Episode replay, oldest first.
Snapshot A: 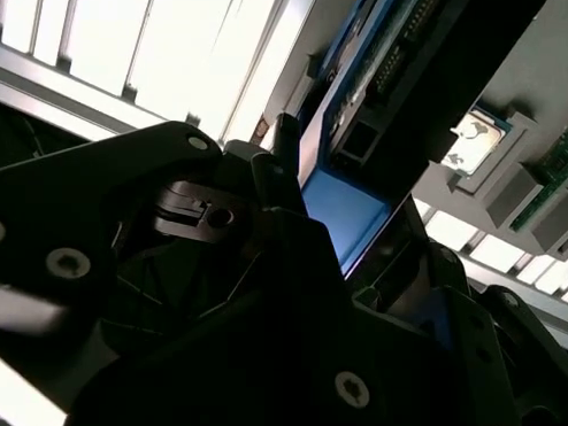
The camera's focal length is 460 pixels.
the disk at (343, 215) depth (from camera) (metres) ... 0.11
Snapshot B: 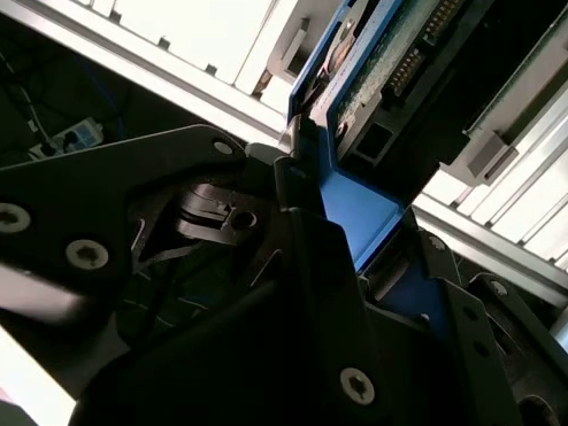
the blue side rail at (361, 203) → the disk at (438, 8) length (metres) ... 0.05
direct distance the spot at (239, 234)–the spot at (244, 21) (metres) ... 0.27
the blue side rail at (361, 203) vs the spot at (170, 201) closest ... spot at (170, 201)
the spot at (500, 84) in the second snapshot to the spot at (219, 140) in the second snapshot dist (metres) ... 0.07
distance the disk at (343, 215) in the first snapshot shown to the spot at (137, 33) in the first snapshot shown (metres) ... 0.19
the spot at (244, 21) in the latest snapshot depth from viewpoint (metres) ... 0.33
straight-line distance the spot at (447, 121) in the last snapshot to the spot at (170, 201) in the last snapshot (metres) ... 0.07
